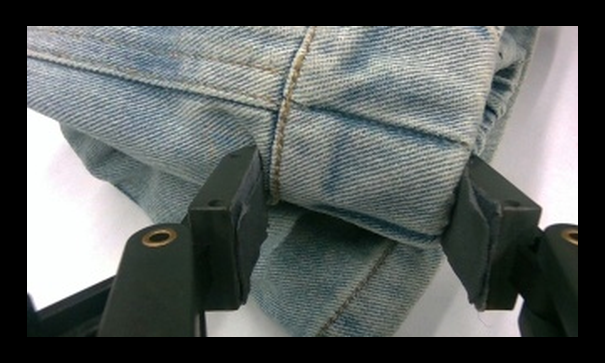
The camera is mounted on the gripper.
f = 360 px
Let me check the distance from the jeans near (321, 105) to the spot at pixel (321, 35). Approx. 1.7 cm
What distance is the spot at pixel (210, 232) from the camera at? Approx. 7.2 cm
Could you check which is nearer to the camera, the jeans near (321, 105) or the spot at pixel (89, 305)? The spot at pixel (89, 305)
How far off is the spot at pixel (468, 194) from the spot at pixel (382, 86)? Approx. 3.1 cm
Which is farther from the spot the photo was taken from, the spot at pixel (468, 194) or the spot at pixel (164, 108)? The spot at pixel (164, 108)
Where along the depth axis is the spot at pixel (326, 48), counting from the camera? Approx. 8.8 cm
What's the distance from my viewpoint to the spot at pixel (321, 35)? Approx. 8.9 cm
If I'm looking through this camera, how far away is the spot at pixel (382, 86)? Approx. 8.4 cm
